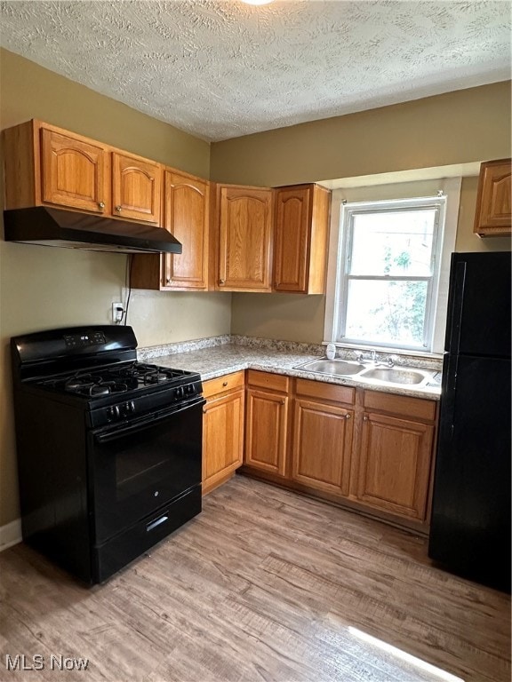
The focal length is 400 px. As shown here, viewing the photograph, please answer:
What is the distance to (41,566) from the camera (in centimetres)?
211

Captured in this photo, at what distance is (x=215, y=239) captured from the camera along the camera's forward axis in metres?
3.03

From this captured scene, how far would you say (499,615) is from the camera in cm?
187

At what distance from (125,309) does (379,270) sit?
1.90 meters

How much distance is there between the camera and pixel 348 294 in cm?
322

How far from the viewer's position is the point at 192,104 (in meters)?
2.62

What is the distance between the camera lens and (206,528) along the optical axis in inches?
97.1

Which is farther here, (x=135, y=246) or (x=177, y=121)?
(x=177, y=121)

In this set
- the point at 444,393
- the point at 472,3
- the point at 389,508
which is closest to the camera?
the point at 472,3

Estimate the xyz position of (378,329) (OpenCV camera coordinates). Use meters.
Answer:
(0.96, -0.09, 3.12)

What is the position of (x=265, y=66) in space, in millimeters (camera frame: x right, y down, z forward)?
(50, -1466, 2127)

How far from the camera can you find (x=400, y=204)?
115 inches

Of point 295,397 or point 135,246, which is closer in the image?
point 135,246

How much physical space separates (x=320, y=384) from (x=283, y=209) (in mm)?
1388

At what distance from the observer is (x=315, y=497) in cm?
286

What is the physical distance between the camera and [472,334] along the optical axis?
6.51 ft

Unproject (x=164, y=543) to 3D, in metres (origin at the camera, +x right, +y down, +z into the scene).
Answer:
(-0.53, 1.18, 2.32)

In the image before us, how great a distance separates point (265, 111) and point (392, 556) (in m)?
2.93

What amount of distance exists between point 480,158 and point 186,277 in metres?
1.97

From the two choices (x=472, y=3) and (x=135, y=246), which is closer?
(x=472, y=3)

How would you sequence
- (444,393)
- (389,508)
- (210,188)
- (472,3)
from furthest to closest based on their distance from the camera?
(210,188), (389,508), (444,393), (472,3)

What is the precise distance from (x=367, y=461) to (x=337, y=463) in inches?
8.4

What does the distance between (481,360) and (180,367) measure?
5.94 feet
